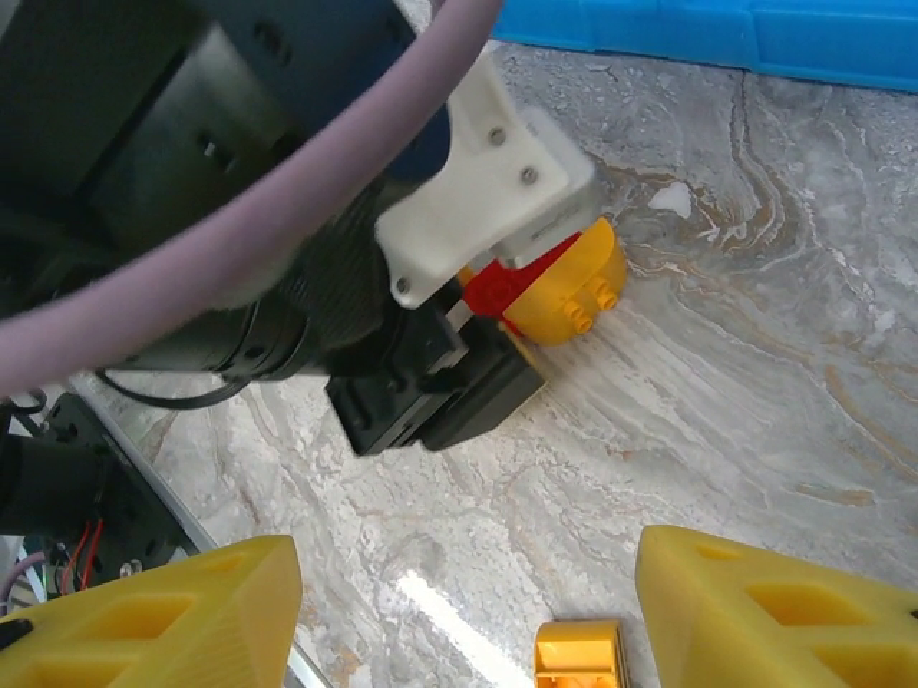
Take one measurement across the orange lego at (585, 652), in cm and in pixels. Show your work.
True size ~ 3.3 cm
Edges: (534, 652), (621, 652)
Apparent size = 621 - 534 = 87 px
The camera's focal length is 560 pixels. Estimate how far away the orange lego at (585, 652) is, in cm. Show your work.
Distance from the camera = focal length * true size / apparent size = 560 * 3.3 / 87 = 21.2 cm
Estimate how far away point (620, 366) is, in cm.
26.0
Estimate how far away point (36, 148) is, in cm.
9.1
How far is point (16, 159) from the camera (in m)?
0.093
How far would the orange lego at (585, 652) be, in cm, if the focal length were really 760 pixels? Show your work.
Distance from the camera = focal length * true size / apparent size = 760 * 3.3 / 87 = 28.8 cm
